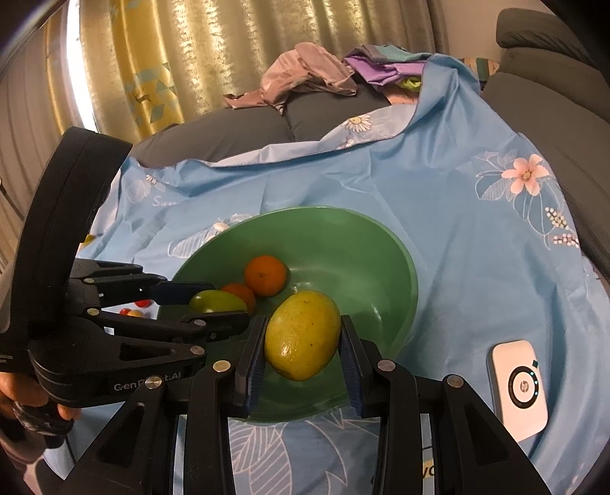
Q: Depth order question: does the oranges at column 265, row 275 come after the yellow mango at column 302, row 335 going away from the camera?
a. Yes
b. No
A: a. Yes
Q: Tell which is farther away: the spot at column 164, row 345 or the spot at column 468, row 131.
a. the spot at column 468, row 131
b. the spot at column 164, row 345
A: a. the spot at column 468, row 131
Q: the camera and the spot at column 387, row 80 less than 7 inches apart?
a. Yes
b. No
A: b. No
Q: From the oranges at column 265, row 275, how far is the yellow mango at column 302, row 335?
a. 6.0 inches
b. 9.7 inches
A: a. 6.0 inches
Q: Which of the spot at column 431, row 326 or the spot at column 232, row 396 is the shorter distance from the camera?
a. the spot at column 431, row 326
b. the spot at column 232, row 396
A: b. the spot at column 232, row 396
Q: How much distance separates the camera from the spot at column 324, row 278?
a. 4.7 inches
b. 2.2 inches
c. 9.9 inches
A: c. 9.9 inches
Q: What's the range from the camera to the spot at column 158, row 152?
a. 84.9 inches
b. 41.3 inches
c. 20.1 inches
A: c. 20.1 inches
